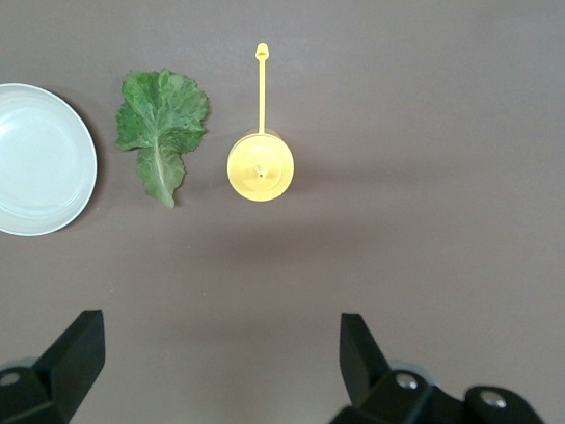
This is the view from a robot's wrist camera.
- Perspective aside, which is smaller, the green lettuce leaf or the plate near [20, 153]?
= green lettuce leaf
- To reach the green lettuce leaf, does the plate near [20, 153] need to go left or right, judging by the image?
= right
